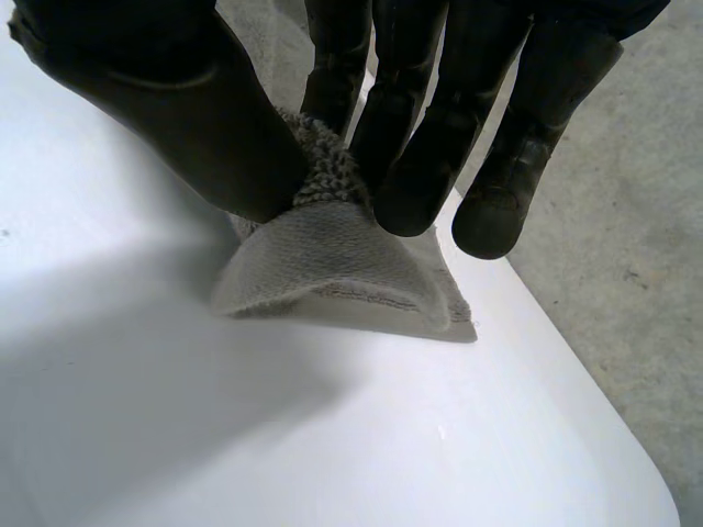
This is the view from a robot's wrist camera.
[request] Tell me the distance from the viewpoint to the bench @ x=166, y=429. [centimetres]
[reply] 14.4 centimetres
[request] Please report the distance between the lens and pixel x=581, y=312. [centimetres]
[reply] 53.7 centimetres
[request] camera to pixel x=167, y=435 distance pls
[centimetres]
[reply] 14.4 centimetres
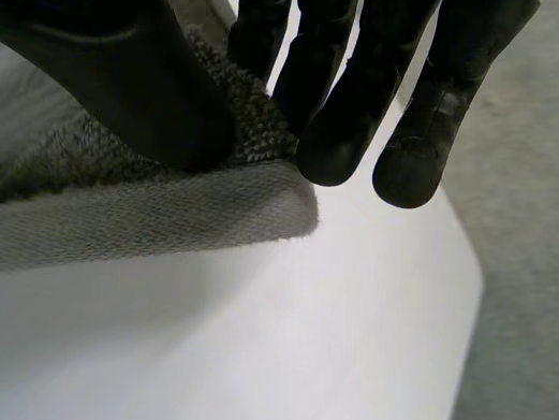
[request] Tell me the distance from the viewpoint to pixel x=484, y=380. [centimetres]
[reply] 72.6 centimetres
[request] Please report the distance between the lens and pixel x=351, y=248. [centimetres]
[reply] 36.9 centimetres
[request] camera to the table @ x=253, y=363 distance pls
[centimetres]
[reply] 24.9 centimetres
